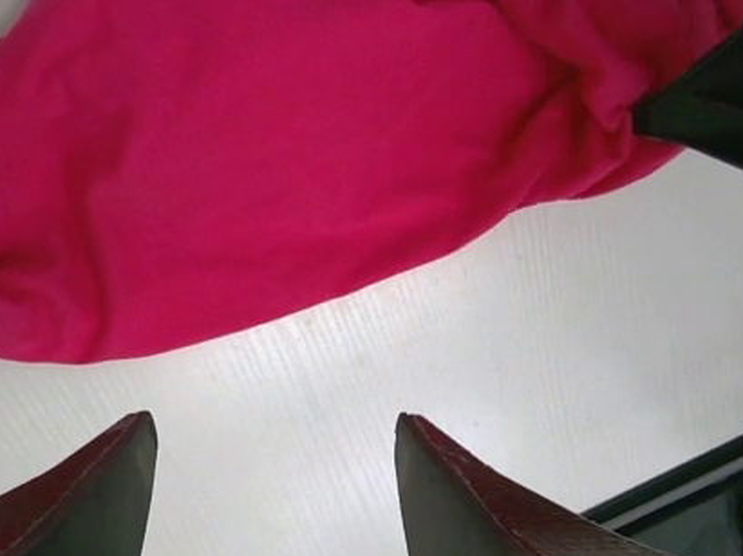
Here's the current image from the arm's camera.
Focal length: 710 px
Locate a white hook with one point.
White hook not found.
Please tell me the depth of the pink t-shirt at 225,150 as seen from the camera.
Roughly 32.4 centimeters.
